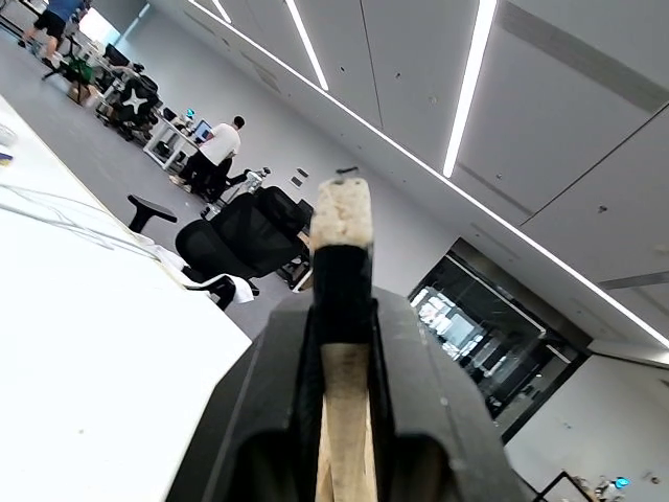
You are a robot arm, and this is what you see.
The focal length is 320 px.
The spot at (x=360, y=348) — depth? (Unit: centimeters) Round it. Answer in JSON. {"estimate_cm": 8}
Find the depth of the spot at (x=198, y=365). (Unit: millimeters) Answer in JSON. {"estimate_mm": 505}
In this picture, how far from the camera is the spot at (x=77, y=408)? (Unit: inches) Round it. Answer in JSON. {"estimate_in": 12}
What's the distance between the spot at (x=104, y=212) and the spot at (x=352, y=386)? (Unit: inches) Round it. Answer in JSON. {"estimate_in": 34}
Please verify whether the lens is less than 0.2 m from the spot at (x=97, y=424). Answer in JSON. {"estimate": false}
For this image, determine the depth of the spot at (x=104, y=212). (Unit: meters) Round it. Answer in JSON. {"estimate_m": 0.72}
